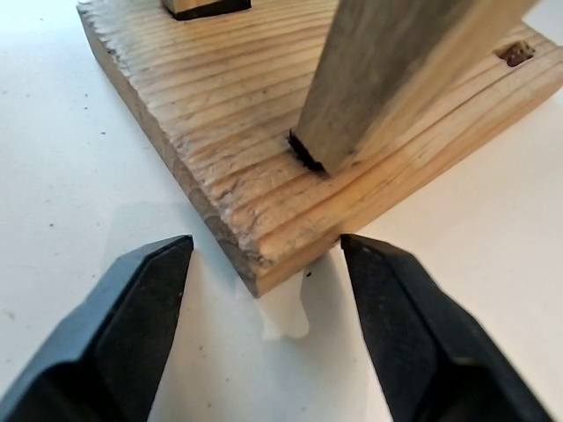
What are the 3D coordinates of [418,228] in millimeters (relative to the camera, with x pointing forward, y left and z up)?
(126, -67, -1)

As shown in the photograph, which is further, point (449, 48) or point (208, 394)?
point (208, 394)

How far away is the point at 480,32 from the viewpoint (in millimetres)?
62

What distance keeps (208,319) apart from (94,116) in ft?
0.385

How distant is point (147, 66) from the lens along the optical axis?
114mm

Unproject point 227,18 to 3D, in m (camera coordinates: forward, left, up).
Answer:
(0.141, 0.026, 0.109)

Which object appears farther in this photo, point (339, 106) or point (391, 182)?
point (391, 182)

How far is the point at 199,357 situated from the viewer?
0.300ft

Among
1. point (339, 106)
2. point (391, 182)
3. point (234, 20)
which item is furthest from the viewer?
point (234, 20)

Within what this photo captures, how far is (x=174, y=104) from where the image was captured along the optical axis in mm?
107

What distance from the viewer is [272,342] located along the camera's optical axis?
0.097 metres

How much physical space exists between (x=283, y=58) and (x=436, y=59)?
0.294 feet

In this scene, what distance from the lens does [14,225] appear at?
0.103 metres

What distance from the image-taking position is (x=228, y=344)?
0.095 meters

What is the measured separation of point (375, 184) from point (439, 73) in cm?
4.1

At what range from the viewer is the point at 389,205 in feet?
0.405

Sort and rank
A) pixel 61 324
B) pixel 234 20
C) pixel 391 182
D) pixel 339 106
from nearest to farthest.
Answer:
pixel 61 324 < pixel 339 106 < pixel 391 182 < pixel 234 20

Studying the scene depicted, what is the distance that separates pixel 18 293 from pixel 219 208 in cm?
7.8

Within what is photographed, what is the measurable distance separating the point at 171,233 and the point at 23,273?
0.173 feet

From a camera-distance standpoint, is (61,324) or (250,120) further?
(250,120)

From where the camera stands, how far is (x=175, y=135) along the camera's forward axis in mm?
100

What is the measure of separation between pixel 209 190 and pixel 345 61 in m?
0.055

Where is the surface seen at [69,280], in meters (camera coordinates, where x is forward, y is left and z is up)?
(0.098, 0.076, -0.020)
